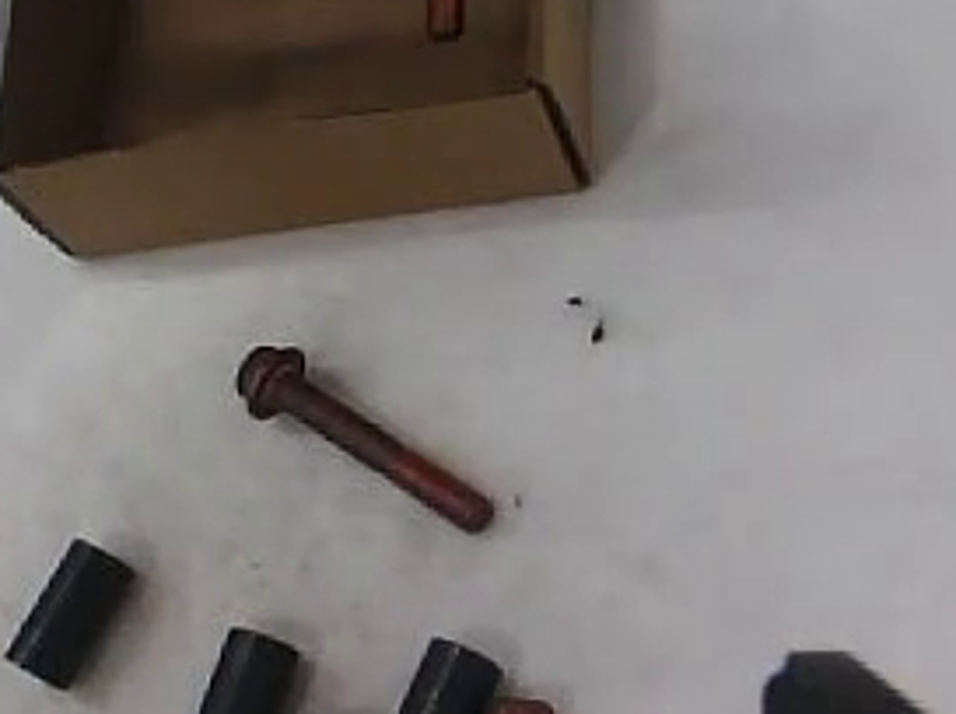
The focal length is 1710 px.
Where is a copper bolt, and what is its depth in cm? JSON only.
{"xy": [274, 372], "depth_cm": 44.0}
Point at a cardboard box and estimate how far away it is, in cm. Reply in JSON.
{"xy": [260, 85], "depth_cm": 49.8}
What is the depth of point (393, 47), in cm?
48.8
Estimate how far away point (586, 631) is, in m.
0.397
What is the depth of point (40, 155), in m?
0.473
